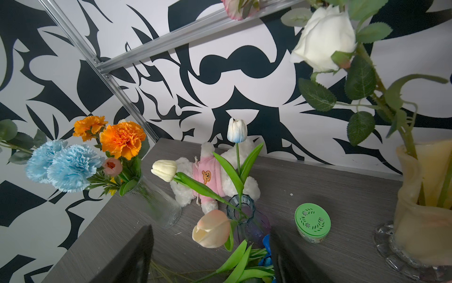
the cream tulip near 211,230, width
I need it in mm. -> 35 mm.
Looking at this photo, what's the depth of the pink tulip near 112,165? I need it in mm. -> 307 mm.
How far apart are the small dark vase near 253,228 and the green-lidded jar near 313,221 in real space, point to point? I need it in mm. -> 135 mm.
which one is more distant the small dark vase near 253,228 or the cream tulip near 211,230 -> The small dark vase.
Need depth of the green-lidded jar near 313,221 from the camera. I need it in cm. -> 34.1 cm.
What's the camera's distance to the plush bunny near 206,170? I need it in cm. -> 49.4 cm.
